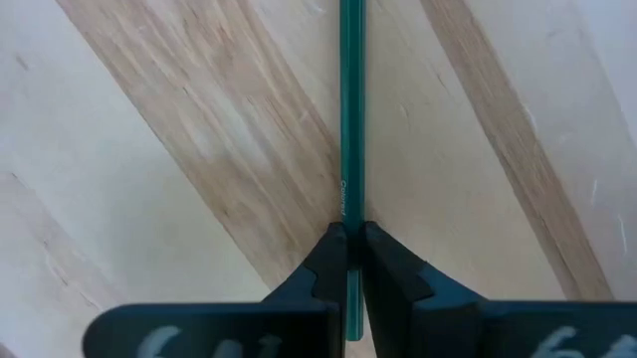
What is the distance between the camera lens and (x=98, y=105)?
86mm

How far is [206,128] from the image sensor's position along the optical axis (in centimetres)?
8.9

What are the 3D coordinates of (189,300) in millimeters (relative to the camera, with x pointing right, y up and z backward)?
(-42, -37, -101)

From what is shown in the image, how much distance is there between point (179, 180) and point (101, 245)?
32mm

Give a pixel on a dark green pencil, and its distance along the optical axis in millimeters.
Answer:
(349,109), 87 millimeters

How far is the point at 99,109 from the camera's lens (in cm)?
8.6

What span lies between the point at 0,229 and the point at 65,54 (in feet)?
0.181

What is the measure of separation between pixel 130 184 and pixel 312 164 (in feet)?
0.171

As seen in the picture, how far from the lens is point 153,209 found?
9.4cm

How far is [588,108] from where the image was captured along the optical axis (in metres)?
0.092

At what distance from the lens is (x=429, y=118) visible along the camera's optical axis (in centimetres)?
9.0

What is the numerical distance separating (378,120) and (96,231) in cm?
8.8

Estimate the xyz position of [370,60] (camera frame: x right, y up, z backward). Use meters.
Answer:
(0.013, 0.033, -0.086)

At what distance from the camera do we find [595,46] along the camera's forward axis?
0.088 meters

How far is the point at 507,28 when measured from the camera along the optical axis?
0.085m
